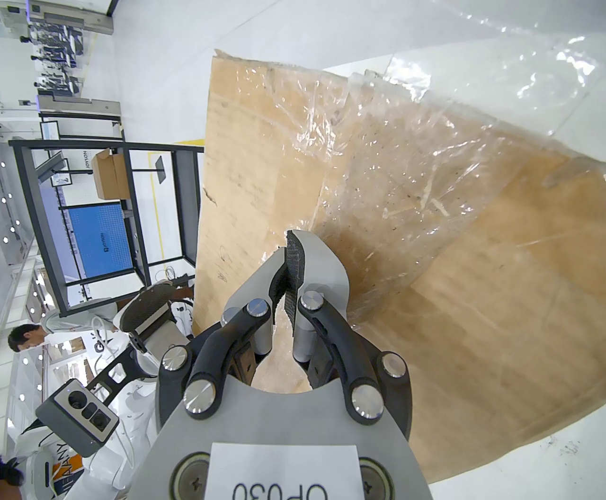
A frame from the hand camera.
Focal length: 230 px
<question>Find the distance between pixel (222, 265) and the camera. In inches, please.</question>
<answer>7.5 in</answer>
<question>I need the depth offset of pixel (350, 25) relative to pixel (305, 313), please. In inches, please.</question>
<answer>27.4 in</answer>
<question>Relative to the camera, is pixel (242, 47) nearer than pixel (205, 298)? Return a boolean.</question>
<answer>False</answer>
